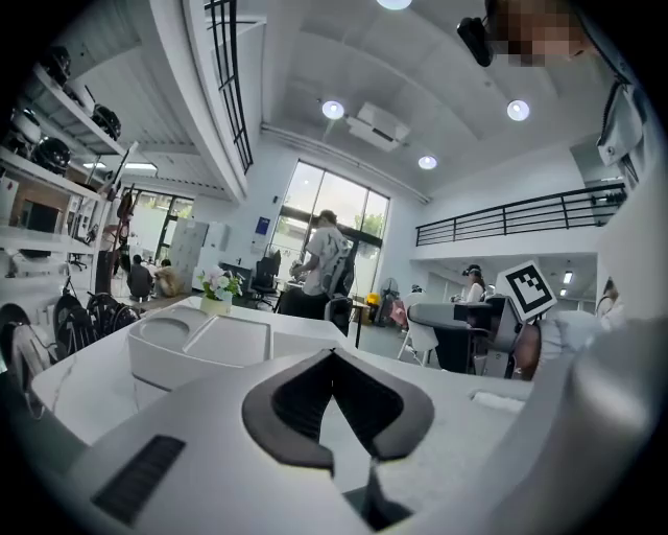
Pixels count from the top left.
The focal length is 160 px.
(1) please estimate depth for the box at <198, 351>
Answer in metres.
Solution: 0.19 meters
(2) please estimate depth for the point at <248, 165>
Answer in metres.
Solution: 3.58 meters
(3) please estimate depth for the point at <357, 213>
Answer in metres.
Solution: 4.96 meters
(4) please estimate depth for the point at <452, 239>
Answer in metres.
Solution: 3.99 meters
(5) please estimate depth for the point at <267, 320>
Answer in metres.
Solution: 0.62 meters
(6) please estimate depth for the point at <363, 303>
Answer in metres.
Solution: 4.71 meters
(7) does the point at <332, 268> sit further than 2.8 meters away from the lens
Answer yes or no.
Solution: no
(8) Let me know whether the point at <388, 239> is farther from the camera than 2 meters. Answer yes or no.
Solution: yes
